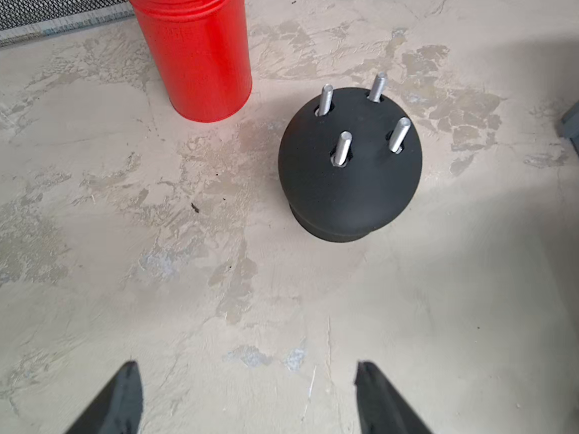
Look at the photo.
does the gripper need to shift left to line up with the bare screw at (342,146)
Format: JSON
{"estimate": false}
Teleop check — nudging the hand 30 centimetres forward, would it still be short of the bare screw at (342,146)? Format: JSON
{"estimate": false}
